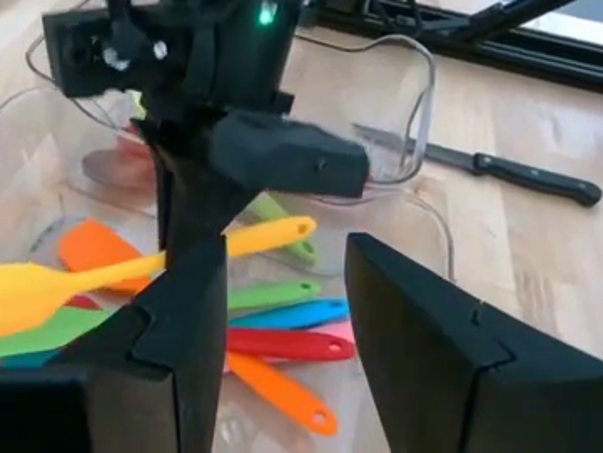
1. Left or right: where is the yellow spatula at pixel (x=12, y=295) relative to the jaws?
left
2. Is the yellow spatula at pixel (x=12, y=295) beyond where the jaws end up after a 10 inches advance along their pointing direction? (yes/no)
no
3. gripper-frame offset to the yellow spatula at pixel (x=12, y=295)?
4.3 inches to the left / 3.3 inches down / 4.2 inches forward
